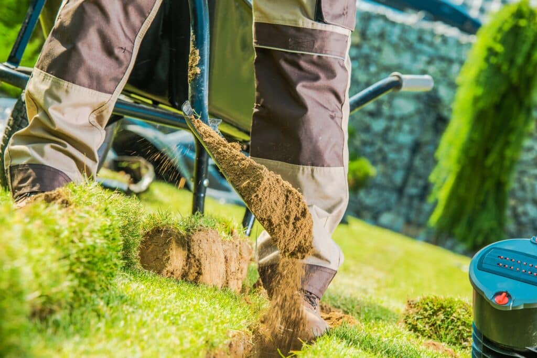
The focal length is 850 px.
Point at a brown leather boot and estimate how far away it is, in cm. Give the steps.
Pixel: (308, 294)
Edges: (275, 264), (328, 329)
Apparent size = sqrt((328 - 275)^2 + (329 - 264)^2) = 84 px
True size ≈ 22.2 cm
Distance = focal length * true size / apparent size = 850 * 22.2 / 84 = 224.6 cm
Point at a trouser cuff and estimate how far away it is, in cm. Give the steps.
Pixel: (309, 281)
Edges: (259, 275), (332, 279)
Apparent size = sqrt((332 - 259)^2 + (279 - 275)^2) = 73 px
True size ≈ 19.4 cm
Distance = focal length * true size / apparent size = 850 * 19.4 / 73 = 225.9 cm
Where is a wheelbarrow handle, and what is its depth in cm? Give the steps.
Pixel: (390, 87)
Edges: (350, 101), (431, 77)
Apparent size = sqrt((431 - 350)^2 + (101 - 77)^2) = 84 px
True size ≈ 31.5 cm
Distance = focal length * true size / apparent size = 850 * 31.5 / 84 = 318.8 cm
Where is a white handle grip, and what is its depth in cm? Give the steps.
Pixel: (415, 82)
Edges: (391, 75), (433, 85)
Apparent size = sqrt((433 - 391)^2 + (85 - 75)^2) = 43 px
True size ≈ 16.5 cm
Distance = focal length * true size / apparent size = 850 * 16.5 / 43 = 326.2 cm
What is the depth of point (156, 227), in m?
2.39
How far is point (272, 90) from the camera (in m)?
2.31
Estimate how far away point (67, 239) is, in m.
1.79
